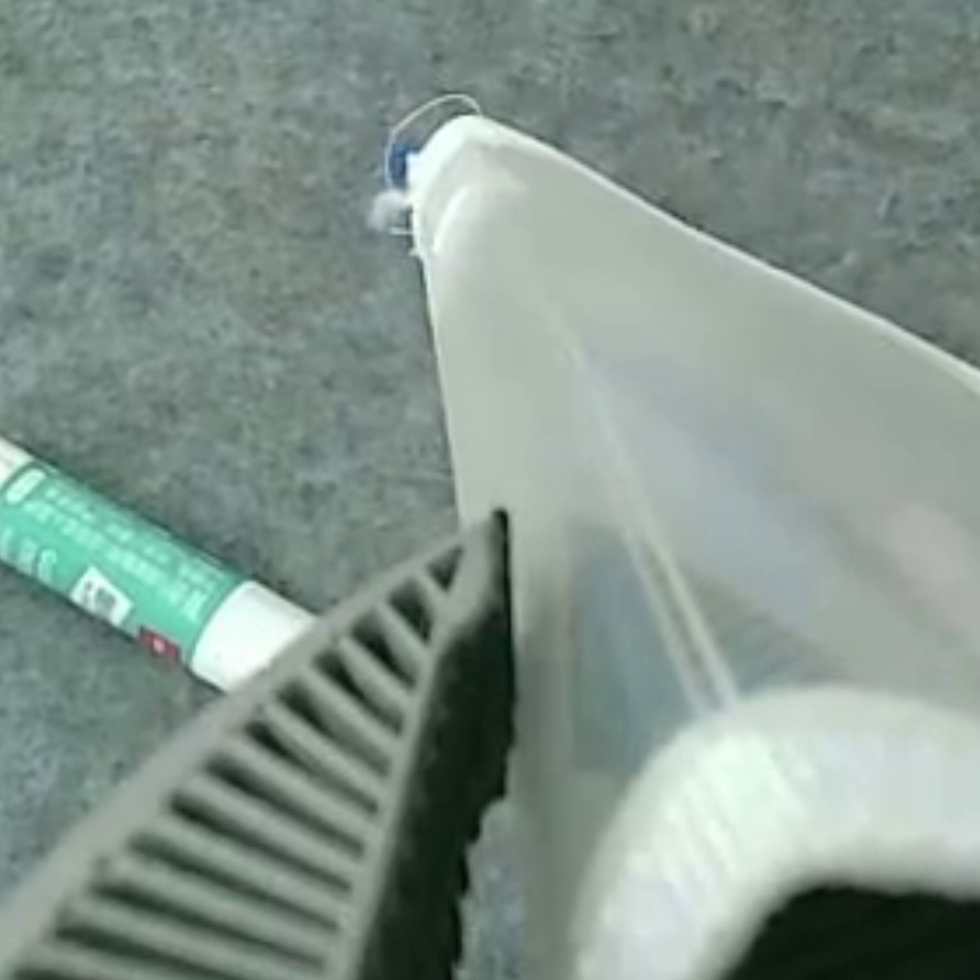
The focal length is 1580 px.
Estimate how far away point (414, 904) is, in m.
0.099
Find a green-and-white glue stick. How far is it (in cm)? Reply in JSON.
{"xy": [110, 558], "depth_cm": 30.6}
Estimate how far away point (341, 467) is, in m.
0.333
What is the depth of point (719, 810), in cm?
10.0
